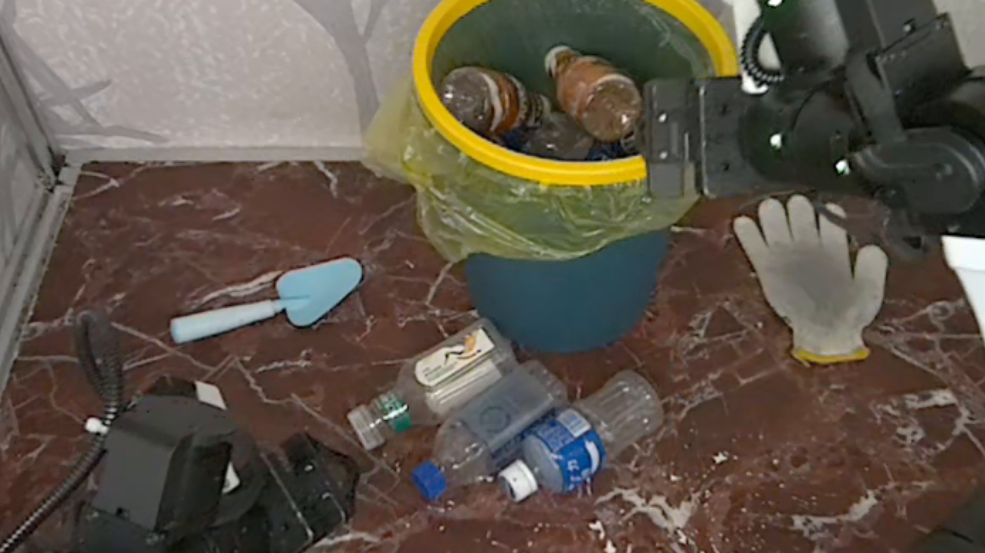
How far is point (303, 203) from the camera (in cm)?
121.2
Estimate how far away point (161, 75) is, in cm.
119.5
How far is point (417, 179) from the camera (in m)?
0.88
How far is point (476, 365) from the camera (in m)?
0.99
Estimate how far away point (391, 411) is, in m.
0.97
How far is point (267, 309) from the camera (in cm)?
109.0
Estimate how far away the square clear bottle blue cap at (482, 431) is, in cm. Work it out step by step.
True span ≈ 16.5 cm
Edge pixels: (416, 491), (549, 371)
Span in pixels = √((549 - 416)² + (491 - 371)²) = 179 px
Focal length ≈ 1040 px
Depth = focal length × true span / span in pixels = 1040 × 16.5 / 179 = 95.9 cm
